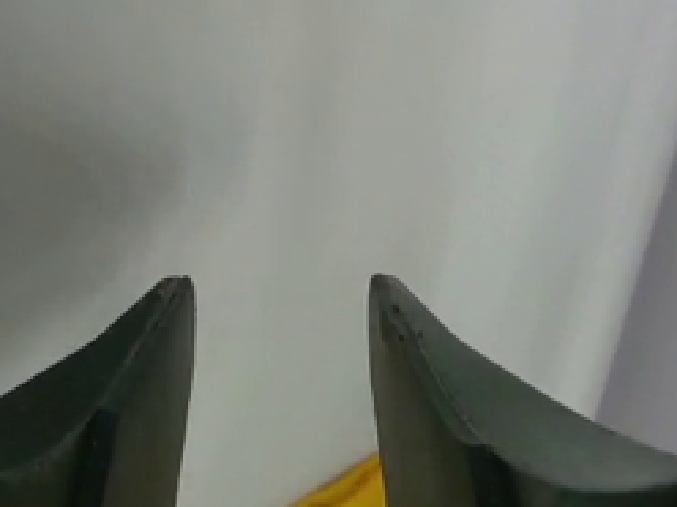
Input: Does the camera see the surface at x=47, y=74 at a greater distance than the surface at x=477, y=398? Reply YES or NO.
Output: YES
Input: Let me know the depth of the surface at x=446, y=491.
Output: 3.0 in
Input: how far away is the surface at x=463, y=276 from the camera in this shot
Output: 11.9 in
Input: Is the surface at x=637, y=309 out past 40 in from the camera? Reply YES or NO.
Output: NO
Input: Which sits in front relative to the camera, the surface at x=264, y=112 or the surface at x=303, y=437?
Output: the surface at x=264, y=112
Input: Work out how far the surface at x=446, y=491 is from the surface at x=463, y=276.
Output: 9.0 in
